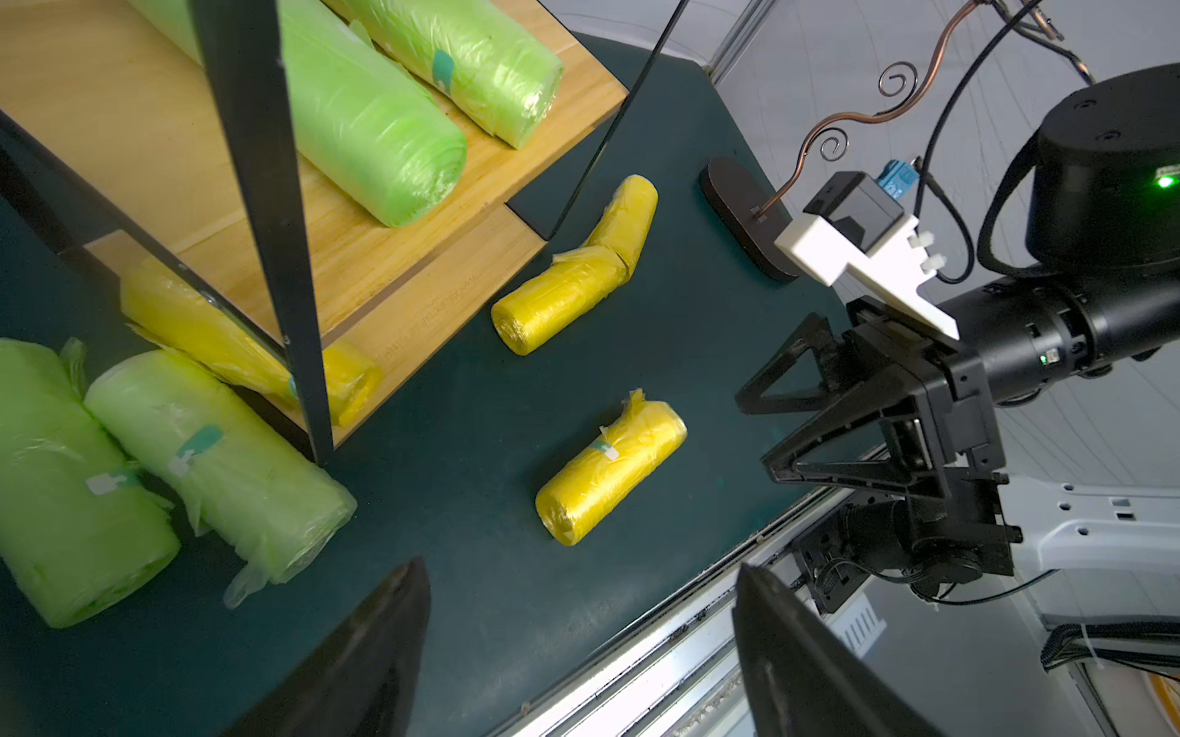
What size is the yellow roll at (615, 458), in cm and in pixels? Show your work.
Actual span ≈ 14.2 cm
Opposite edges: (546, 528), (669, 405)
Span in pixels = √((669 - 546)² + (528 - 405)²) = 174 px
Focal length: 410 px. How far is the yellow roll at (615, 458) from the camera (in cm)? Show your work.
Distance = focal length · actual span / span in pixels = 410 · 14.2 / 174 = 33.5 cm
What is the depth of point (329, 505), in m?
0.237
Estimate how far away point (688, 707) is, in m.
0.325
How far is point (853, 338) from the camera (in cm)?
24.4
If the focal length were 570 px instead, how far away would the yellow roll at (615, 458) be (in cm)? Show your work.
Distance = focal length · actual span / span in pixels = 570 · 14.2 / 174 = 46.5 cm
